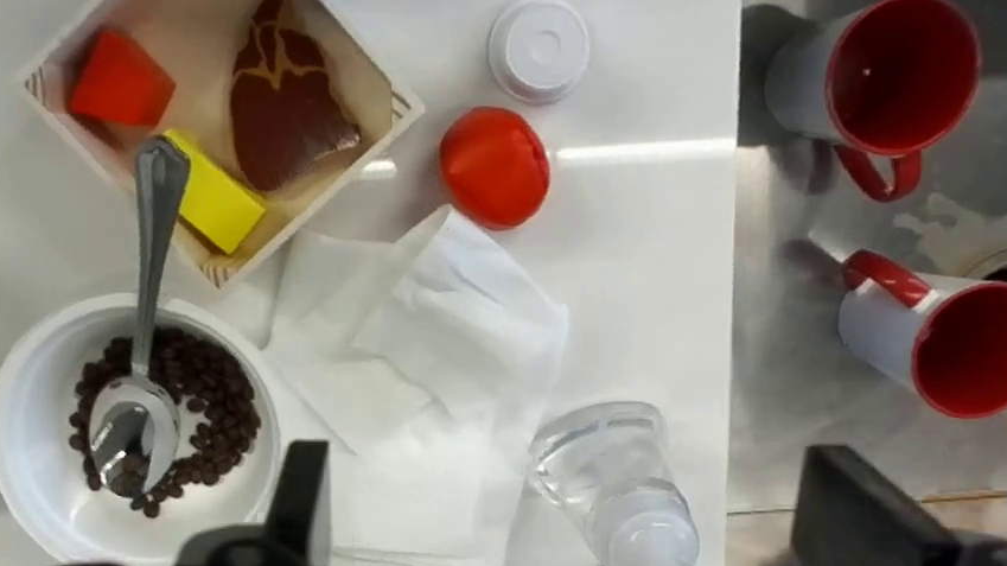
Hey, how wide's the red block seen at <123, 89>?
~42 mm.
Need the closer of the spoon handle seen at <160, 164> and the metal spoon seen at <134, 413> to the camera.
The spoon handle.
